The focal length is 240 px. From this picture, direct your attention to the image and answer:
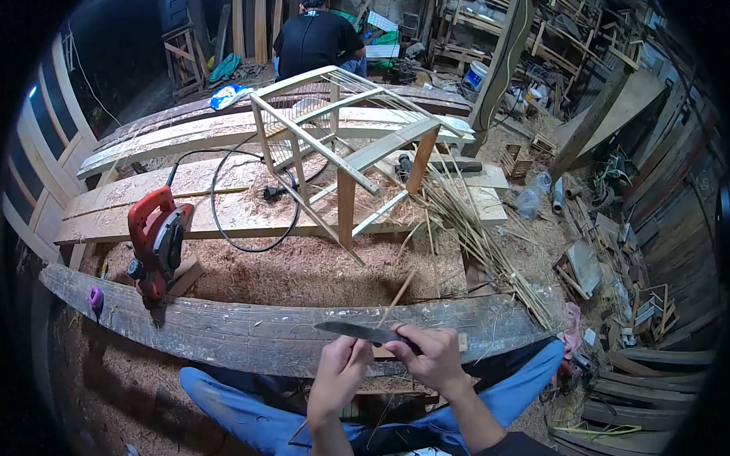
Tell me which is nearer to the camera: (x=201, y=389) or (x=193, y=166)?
(x=201, y=389)

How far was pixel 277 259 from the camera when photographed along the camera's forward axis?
2.750 feet

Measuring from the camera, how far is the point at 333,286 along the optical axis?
0.850 meters

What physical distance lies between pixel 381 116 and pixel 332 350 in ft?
2.351

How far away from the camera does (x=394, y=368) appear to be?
1.185 feet

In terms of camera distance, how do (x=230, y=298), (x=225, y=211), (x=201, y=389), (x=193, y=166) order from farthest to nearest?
1. (x=230, y=298)
2. (x=193, y=166)
3. (x=225, y=211)
4. (x=201, y=389)

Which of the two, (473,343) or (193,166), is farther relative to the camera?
(193,166)

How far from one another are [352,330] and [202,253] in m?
0.862

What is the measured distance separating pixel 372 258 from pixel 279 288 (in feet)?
1.234

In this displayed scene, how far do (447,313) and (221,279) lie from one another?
0.791 m

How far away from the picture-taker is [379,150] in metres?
0.313

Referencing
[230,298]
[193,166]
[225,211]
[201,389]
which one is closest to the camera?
[201,389]

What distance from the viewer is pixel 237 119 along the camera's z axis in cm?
69.5

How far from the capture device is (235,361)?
0.329 m

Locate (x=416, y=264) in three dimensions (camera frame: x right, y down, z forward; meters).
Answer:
(0.218, 0.155, 0.998)

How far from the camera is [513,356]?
0.508 m

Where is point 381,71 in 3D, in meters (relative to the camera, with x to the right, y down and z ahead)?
(0.173, -1.693, 2.180)

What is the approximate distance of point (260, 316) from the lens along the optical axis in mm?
385

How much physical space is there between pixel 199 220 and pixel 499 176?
0.873 metres

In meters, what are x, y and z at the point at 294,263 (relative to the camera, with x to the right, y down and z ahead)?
(-0.260, 0.131, 0.855)

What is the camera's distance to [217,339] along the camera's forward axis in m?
0.347

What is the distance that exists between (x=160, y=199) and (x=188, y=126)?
47.7cm

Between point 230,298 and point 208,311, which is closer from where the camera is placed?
point 208,311
